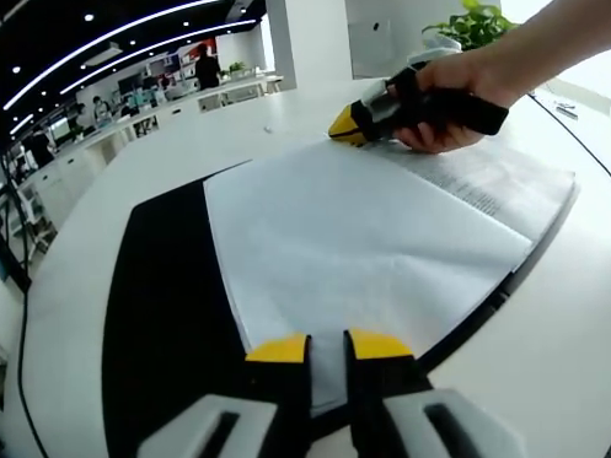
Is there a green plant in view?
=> yes
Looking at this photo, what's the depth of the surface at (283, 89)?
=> 2.78m
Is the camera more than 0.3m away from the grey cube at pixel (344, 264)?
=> no grey cube in view
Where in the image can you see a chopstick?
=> can't see any chopstick
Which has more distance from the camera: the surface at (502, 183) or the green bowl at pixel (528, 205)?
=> green bowl not visible
